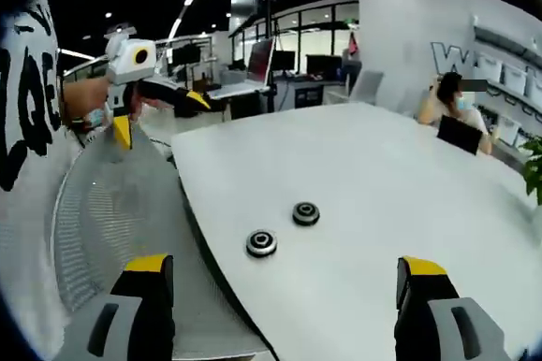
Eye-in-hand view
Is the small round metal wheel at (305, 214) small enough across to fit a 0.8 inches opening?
nope
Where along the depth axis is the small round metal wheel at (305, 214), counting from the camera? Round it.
~29 centimeters
